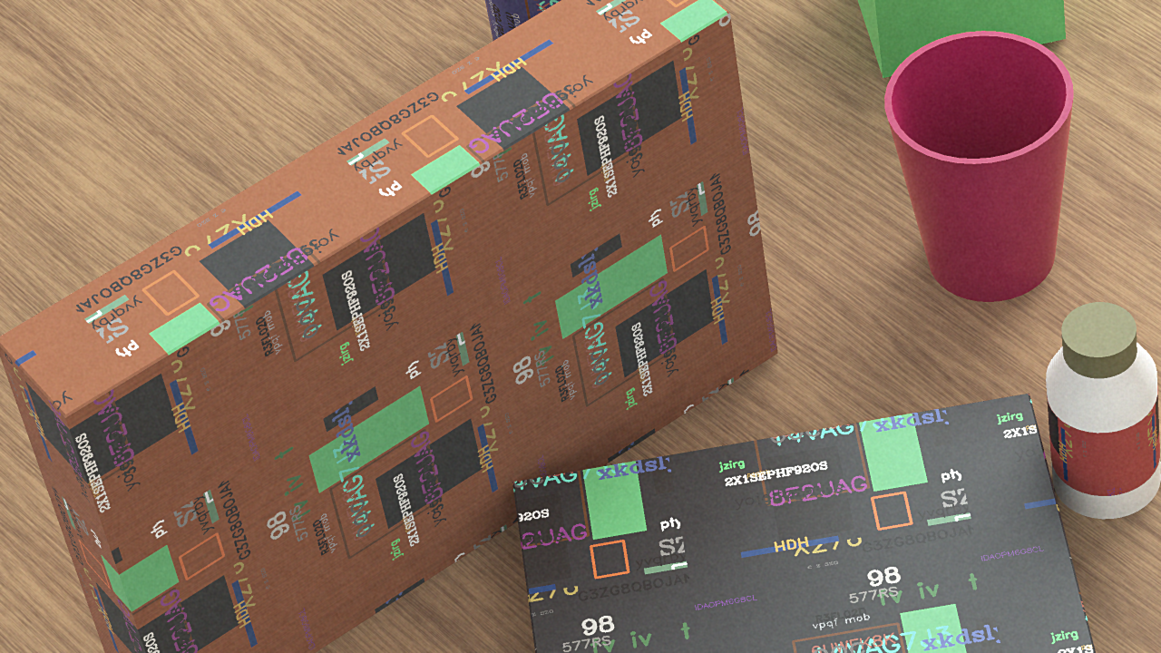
depth at the bottle seen at 1103,414 (feet) = 5.3
the cup seen at 984,200 camera distance (feet) = 5.6
depth of point 585,107 (feet) = 5.2
camera range to point 224,481 (feet) = 5.2
